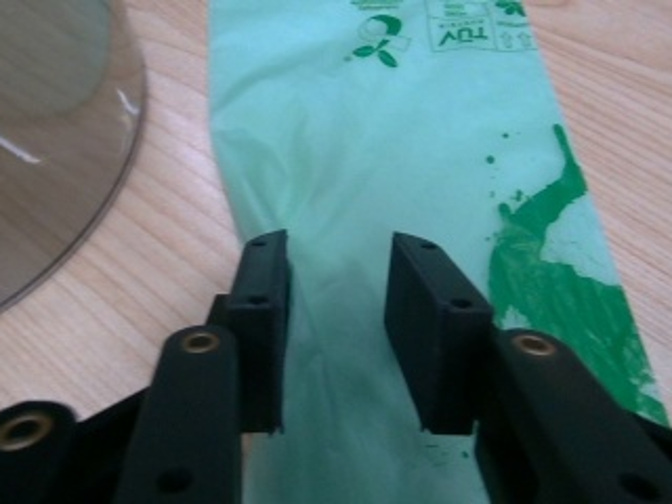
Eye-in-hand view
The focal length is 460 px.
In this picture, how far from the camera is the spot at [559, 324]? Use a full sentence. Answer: The depth of the spot at [559, 324] is 11.8cm.
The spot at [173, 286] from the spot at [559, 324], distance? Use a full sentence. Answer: The straight-line distance between the spot at [173, 286] and the spot at [559, 324] is 9.6cm.
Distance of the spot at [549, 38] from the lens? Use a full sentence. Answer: From the lens, the spot at [549, 38] is about 15.4cm away.
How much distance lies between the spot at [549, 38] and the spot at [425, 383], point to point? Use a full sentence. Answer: The segment joining the spot at [549, 38] and the spot at [425, 383] has a length of 13.0cm.
